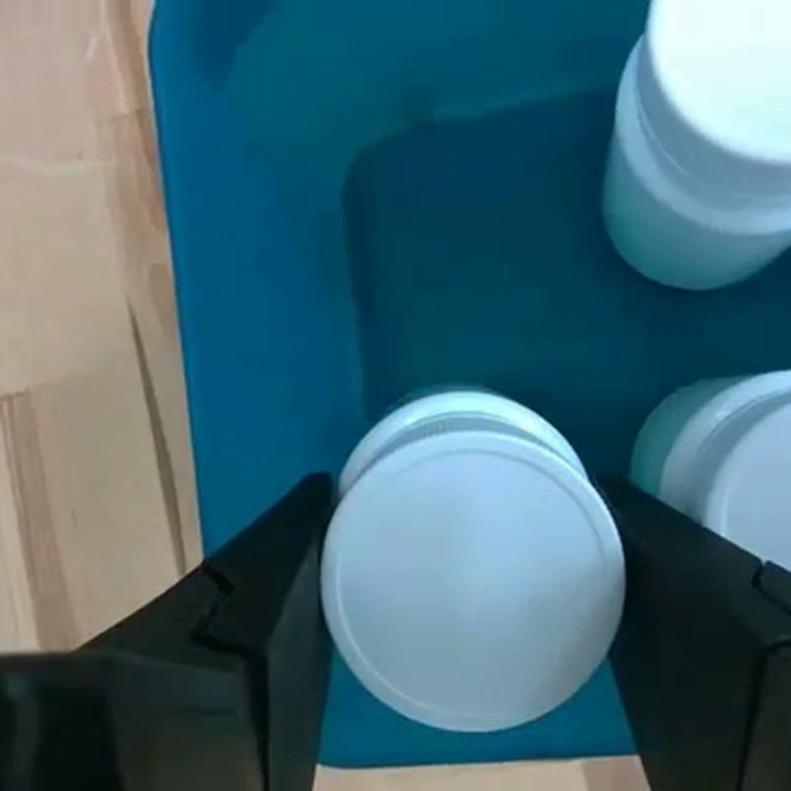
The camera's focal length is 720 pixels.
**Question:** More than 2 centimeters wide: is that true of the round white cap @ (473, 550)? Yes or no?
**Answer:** yes

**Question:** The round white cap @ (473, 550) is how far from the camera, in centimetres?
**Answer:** 8.5 centimeters

